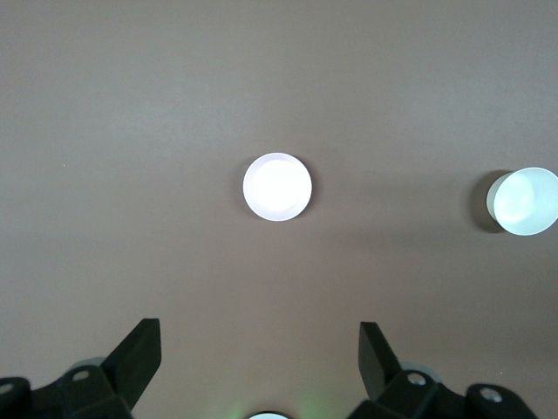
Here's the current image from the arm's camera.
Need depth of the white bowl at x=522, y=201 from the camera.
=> ~59.8 centimetres
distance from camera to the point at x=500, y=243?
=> ~63.3 centimetres
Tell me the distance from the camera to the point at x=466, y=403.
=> ~9.8 centimetres
